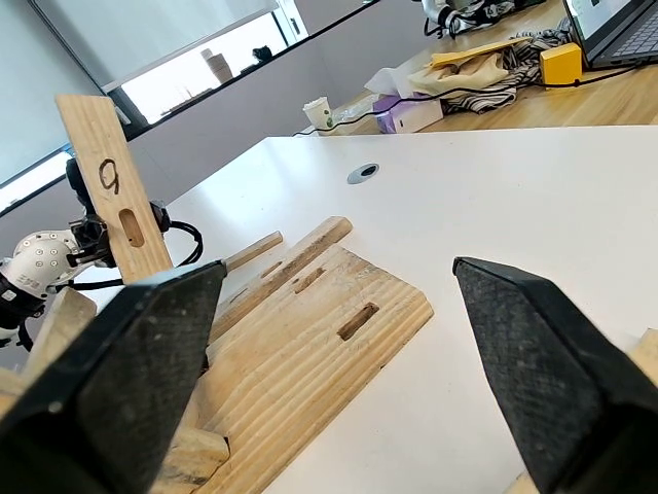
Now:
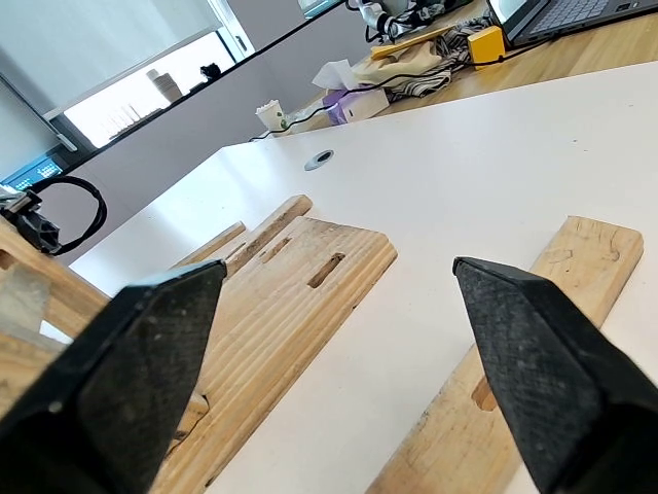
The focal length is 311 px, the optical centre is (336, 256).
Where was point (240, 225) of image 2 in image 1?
[277, 236]
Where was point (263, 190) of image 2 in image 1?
[302, 197]
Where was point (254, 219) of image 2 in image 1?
[292, 229]
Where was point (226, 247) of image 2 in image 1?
[261, 258]
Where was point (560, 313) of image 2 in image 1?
on the gripper
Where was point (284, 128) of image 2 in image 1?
[330, 127]
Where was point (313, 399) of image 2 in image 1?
[332, 468]
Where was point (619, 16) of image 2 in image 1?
out of view
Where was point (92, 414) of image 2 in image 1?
on the gripper
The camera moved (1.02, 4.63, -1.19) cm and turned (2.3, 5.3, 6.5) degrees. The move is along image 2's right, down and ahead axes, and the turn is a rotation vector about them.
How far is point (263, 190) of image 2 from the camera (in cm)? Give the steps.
Same point in image 1: (302, 197)
Lens distortion: small
With the camera's turn undone = (302, 197) rotated by (-2.3, -5.3, -6.5) degrees = (267, 215)
Shift in y = 215 - 190 = 25 px
Pixels from centre = 215 - 256 = -41 px
Depth = (focal length * move down - pixels from centre * move ahead) / shift = (311 * 4.63 - (-41) * (-1.19)) / 25 = (1439.93 - 48.79) / 25 = 1391.14 / 25 = 55.6 cm
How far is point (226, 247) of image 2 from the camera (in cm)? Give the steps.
Same point in image 1: (261, 258)
Lens distortion: small
With the camera's turn undone = (261, 258) rotated by (-2.3, -5.3, -6.5) degrees = (231, 281)
Shift in y = 281 - 247 = 34 px
Pixels from centre = 281 - 256 = 25 px
Depth = (focal length * move down - pixels from centre * move ahead) / shift = (311 * 4.63 - 25 * (-1.19)) / 34 = (1439.93 - (-29.75)) / 34 = 1469.68 / 34 = 43.2 cm
